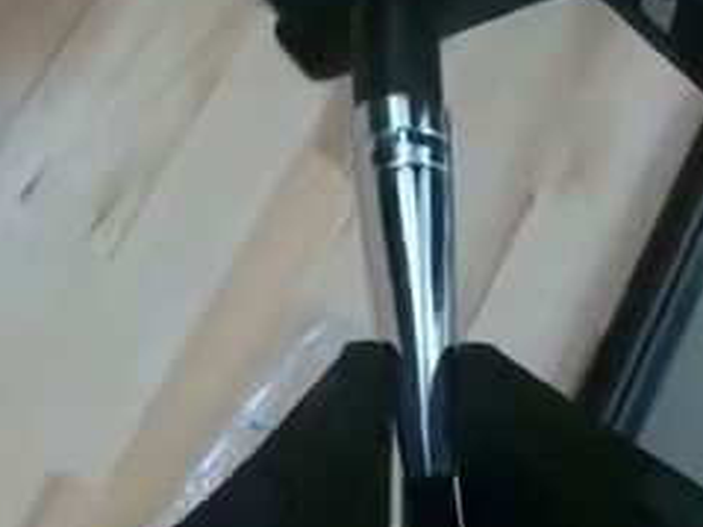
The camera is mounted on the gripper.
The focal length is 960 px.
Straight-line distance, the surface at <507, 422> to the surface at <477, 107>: 35.4 cm.
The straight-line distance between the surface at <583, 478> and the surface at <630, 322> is 45.7 cm.
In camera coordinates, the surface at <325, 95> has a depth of 37.1 cm.
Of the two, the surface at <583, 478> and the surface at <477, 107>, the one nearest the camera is the surface at <583, 478>.
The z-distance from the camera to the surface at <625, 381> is 50.5 cm.
